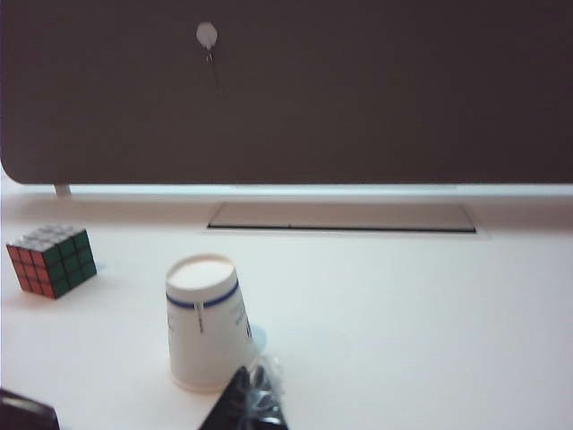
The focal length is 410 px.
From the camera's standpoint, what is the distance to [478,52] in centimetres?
55.0

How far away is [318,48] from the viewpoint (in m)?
0.58

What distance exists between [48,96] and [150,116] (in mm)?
172

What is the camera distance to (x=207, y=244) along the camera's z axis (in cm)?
54.3

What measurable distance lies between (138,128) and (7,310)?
0.34 metres

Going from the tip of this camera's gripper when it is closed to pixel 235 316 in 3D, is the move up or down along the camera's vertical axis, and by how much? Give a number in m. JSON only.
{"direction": "down", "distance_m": 0.042}

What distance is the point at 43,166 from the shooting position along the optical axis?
72.1 centimetres

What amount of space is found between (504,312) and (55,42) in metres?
0.71

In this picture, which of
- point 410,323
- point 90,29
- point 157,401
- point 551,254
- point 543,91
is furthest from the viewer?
point 90,29

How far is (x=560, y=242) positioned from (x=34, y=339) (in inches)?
23.08

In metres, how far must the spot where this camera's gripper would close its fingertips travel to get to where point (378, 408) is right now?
0.23

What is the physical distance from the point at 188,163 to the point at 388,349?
0.47 meters

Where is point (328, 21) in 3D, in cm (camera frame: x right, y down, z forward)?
(5.0, -26.4, 56.0)

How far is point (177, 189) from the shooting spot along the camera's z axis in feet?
2.46

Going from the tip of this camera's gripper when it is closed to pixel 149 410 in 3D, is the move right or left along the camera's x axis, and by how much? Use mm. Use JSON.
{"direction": "left", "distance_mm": 96}

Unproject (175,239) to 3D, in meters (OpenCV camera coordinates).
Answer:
(-0.159, 0.036, 0.559)

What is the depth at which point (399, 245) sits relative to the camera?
20.08 inches

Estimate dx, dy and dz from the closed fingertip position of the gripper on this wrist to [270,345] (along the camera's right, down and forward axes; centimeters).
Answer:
(-0.9, 7.9, 26.3)

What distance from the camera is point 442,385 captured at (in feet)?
1.02

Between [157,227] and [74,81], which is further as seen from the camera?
[74,81]

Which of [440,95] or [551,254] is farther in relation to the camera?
[440,95]

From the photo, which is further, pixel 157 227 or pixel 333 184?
pixel 333 184

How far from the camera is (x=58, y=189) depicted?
2.445 ft

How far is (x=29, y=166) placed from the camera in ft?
2.38

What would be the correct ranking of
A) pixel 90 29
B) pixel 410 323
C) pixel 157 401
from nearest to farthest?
pixel 157 401, pixel 410 323, pixel 90 29

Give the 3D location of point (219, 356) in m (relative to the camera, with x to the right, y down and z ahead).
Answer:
(-0.054, 0.108, 0.309)

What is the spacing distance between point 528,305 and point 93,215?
61.2 centimetres
